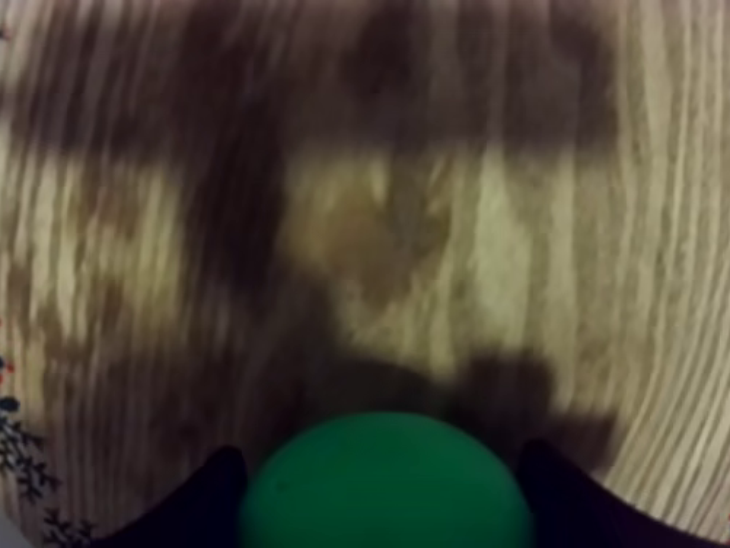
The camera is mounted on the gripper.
Is the board at (391, 219) out past 20 centimetres from the camera?
A. Yes
B. No
B
How far does the spot at pixel (126, 198) lie from the point of view of this shot?
A. 20 centimetres
B. 13 centimetres
B
I'd like the distance from the camera to the spot at pixel (356, 107).
A. 13 centimetres
B. 22 centimetres
A
Could you estimate how far the spot at pixel (382, 347) is from the camera?
A. 14 centimetres
B. 21 centimetres
A
What is the distance between the camera and the spot at pixel (70, 413)?
A. 65 centimetres
B. 40 centimetres
C. 24 centimetres
D. 15 centimetres
D
How far away does the spot at pixel (587, 436) sit from the point where this was shot?
A. 3 centimetres
B. 15 centimetres
C. 8 centimetres
D. 5 centimetres
B
Camera-to-spot at pixel (53, 255) range?
A. 14 centimetres
B. 8 centimetres
A
